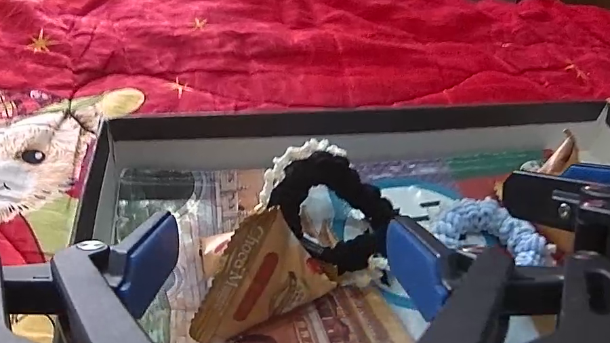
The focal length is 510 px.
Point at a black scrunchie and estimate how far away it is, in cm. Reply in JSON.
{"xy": [325, 169], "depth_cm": 22.2}
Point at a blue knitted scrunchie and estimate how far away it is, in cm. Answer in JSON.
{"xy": [472, 215], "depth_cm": 23.2}
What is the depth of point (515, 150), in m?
0.294
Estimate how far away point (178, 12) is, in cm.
43.2
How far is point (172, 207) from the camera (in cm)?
23.6
